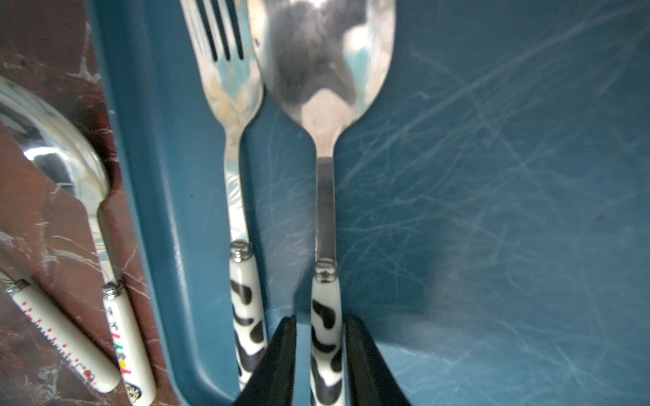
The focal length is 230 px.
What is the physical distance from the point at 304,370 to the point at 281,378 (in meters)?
0.055

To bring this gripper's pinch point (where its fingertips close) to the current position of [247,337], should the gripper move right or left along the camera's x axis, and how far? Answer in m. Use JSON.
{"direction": "left", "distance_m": 0.031}

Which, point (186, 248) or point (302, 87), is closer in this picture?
point (302, 87)

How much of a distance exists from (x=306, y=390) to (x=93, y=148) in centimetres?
14.5

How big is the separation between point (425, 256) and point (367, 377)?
40 mm

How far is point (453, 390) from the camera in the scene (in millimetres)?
96

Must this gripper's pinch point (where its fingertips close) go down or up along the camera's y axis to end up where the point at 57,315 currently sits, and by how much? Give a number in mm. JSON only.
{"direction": "down", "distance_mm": 18}

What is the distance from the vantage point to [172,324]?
115mm

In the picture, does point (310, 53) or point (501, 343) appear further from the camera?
point (501, 343)

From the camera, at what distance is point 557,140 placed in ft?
0.204

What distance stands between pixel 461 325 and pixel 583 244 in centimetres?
4.4

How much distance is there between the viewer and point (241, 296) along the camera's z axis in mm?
90

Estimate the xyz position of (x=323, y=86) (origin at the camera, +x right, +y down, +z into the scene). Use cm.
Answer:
(0.1, -3.1, 6.6)

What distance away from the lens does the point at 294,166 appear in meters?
0.080

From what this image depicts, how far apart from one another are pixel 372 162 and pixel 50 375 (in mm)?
293

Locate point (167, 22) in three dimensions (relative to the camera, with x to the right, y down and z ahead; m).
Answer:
(-0.052, -0.056, 0.077)

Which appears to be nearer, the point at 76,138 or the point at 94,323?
the point at 76,138

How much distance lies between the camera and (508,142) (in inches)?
2.55

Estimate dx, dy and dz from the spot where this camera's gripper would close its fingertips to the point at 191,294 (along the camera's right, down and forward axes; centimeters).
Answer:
(-6.5, -0.7, 1.9)

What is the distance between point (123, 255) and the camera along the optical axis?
123mm

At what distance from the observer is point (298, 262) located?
9.2 cm

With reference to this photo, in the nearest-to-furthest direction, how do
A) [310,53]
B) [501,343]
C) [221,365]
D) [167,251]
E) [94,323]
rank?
[310,53]
[501,343]
[167,251]
[221,365]
[94,323]

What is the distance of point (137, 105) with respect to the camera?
0.278 feet

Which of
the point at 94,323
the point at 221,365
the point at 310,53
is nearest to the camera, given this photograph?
the point at 310,53

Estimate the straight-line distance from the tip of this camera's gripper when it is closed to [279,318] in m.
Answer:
0.021

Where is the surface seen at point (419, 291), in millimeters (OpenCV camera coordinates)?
(37, 32, 84)

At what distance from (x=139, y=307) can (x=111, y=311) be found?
1.3 centimetres
